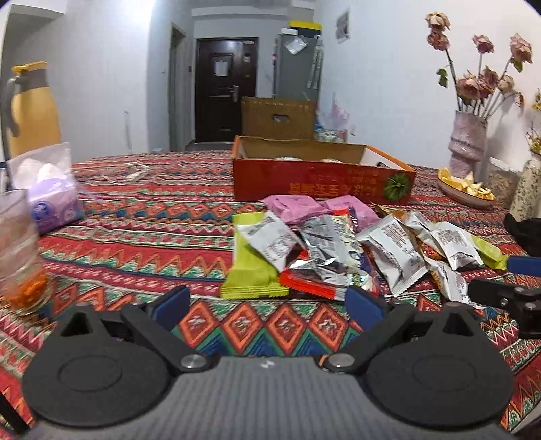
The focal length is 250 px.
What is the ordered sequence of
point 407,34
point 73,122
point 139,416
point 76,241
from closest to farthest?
point 139,416
point 76,241
point 407,34
point 73,122

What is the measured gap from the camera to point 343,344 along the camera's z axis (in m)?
0.173

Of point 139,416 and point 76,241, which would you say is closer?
point 139,416

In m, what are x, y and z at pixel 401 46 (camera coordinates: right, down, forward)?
(0.759, -1.024, 1.021)

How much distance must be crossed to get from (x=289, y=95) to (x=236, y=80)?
1.923 meters

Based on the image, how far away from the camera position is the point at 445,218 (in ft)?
1.275

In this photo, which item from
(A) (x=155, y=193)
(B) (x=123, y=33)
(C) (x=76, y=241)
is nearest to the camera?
(C) (x=76, y=241)

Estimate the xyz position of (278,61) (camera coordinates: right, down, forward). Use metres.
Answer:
(0.113, -1.962, 2.558)

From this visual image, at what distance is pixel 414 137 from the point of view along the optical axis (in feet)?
3.582

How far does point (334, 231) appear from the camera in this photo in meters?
0.260

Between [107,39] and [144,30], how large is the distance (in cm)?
47.6

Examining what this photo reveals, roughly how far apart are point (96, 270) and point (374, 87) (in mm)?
1817

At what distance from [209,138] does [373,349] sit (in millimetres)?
4921

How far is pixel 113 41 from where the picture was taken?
5.965 ft

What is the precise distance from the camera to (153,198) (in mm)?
396

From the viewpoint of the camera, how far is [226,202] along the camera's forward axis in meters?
0.394

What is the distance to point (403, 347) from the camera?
5.9cm

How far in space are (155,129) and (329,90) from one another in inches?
80.80

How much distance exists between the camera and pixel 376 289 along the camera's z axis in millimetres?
213

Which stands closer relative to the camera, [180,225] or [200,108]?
[180,225]

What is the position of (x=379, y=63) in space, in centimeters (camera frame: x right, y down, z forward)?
(73.6, -107.4, 130.8)

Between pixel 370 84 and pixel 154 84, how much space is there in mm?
2323

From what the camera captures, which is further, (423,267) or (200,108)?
(200,108)
